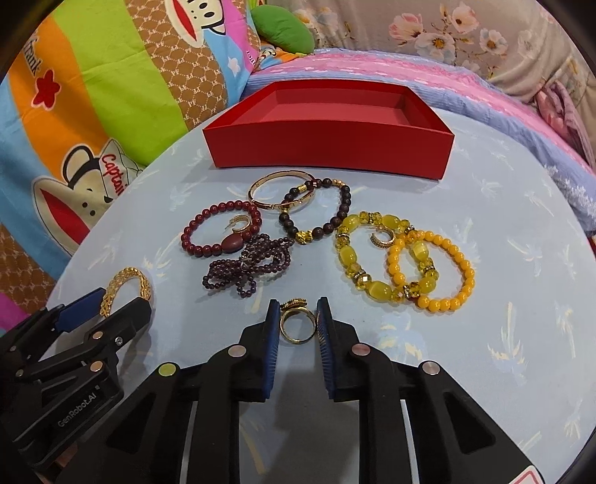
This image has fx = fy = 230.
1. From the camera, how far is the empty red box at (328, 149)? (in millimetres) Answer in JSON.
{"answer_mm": 194}
